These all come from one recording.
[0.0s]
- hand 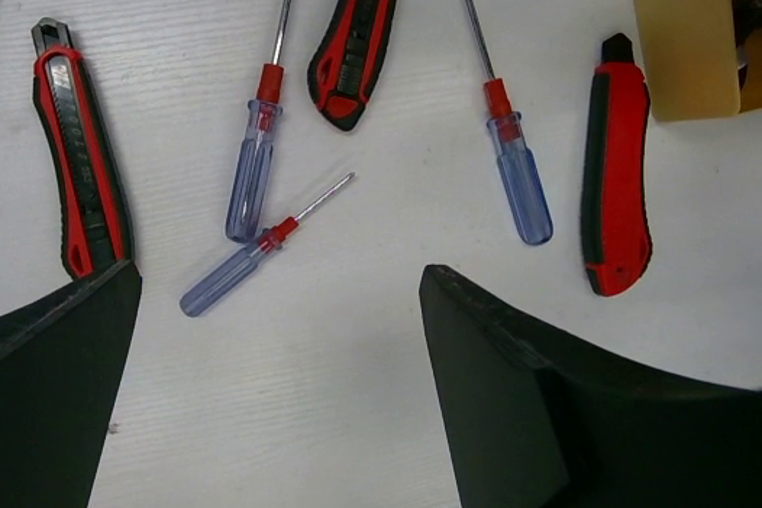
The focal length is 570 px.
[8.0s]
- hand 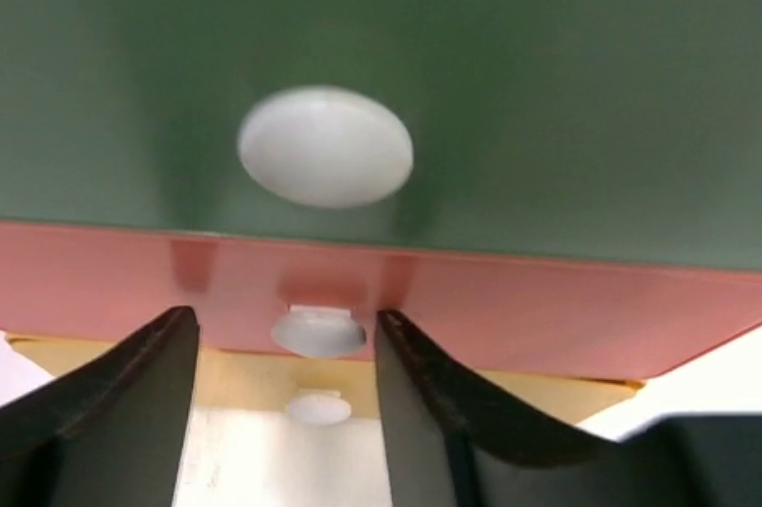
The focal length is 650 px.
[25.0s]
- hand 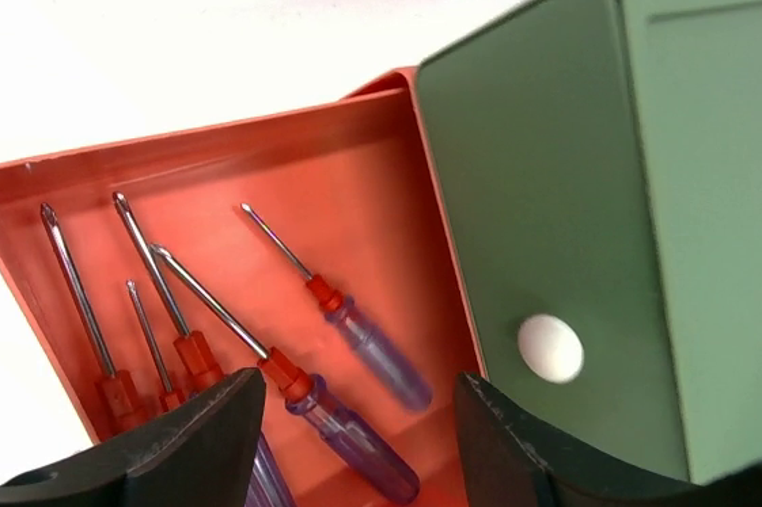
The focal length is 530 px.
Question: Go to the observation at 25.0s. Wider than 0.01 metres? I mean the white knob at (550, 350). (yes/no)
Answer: yes

